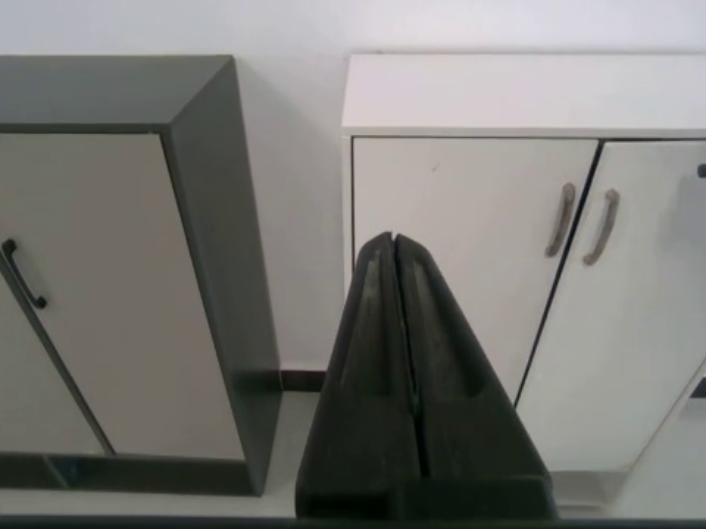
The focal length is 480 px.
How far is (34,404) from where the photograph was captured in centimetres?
78.1

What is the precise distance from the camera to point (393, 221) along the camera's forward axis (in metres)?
0.541

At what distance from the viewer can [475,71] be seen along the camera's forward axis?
624mm

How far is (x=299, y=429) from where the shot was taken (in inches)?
41.98

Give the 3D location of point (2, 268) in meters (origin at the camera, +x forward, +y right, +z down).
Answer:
(0.602, -0.435, 0.005)

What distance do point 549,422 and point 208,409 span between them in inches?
21.19

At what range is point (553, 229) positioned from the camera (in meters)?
0.543

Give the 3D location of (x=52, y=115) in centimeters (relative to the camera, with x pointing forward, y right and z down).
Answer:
(51.1, -31.5, -15.6)

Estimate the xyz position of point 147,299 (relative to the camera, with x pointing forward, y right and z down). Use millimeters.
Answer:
(623, -262, 44)

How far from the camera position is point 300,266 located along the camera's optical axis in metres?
0.931

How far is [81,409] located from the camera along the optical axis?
78.3 cm

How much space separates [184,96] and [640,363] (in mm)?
681

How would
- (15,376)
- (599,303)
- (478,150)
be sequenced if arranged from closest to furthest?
(478,150)
(599,303)
(15,376)

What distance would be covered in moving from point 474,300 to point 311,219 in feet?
1.191

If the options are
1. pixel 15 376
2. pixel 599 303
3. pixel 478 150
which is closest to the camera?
pixel 478 150

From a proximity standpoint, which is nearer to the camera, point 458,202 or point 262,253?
point 458,202

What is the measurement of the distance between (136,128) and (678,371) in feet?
2.476

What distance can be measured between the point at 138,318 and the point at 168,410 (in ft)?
0.674

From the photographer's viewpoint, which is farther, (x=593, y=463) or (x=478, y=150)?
(x=593, y=463)

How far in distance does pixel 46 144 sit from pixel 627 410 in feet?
2.773

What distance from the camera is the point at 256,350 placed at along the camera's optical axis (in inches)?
34.51

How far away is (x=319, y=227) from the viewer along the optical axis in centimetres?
87.5
